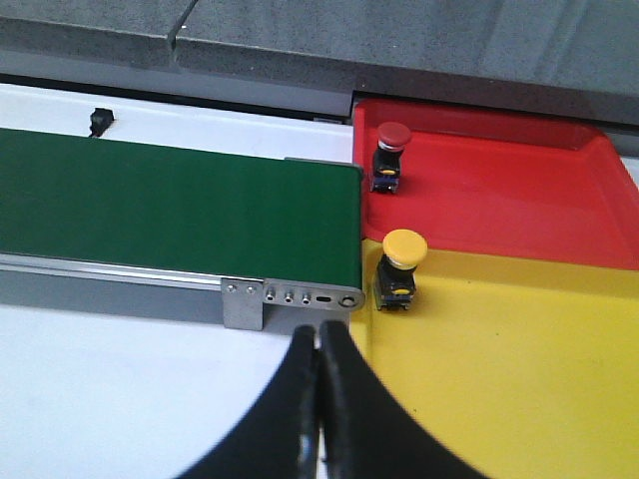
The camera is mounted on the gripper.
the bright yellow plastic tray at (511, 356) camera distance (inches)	16.8
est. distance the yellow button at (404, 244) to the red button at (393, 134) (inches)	6.1
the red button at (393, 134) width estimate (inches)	1.3
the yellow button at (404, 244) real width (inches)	1.4
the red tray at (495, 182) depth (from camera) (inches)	23.3
